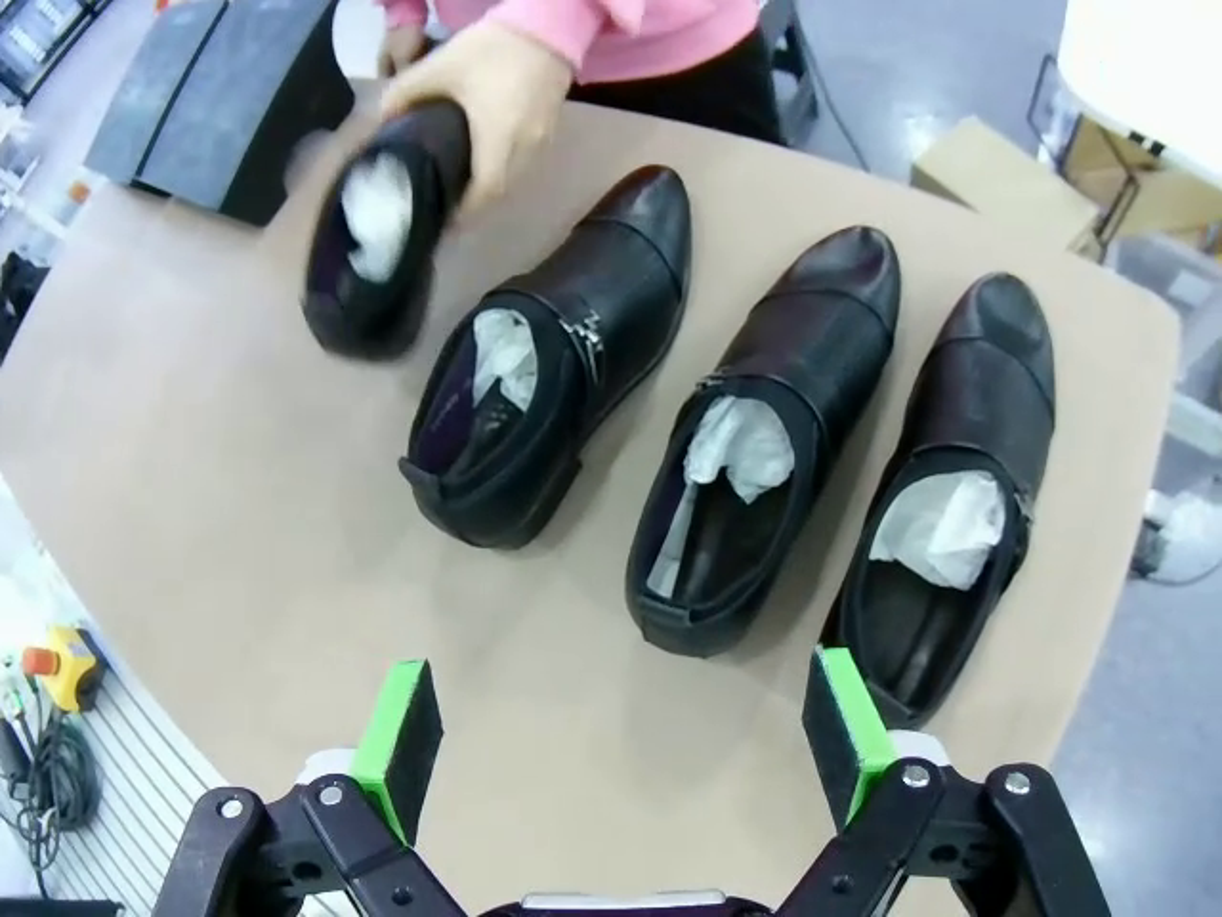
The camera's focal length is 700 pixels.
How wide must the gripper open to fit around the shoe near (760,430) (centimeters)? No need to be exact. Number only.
7

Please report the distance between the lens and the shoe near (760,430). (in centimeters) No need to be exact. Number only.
32

